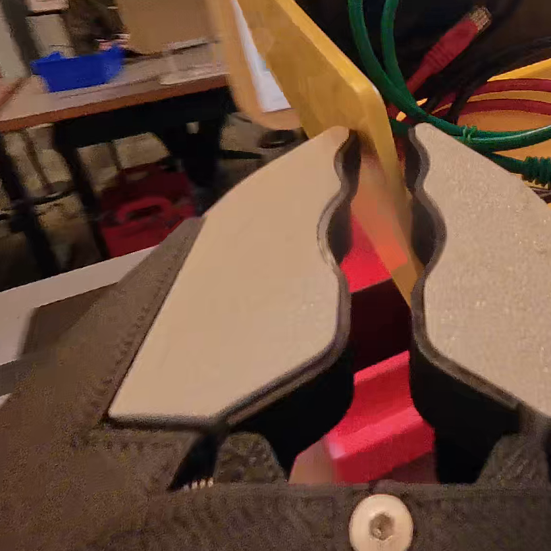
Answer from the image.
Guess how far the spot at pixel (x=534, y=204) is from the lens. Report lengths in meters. Looks like 0.090 m.
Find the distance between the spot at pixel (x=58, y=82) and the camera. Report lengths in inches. Around 71.7 in.
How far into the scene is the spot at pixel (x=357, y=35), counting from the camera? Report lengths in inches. Roughly 6.8 in.
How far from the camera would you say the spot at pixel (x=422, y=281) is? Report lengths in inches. About 3.2 in.
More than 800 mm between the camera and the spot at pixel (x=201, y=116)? Yep.
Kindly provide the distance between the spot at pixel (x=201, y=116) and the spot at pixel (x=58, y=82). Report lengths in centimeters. approx 48.3 cm
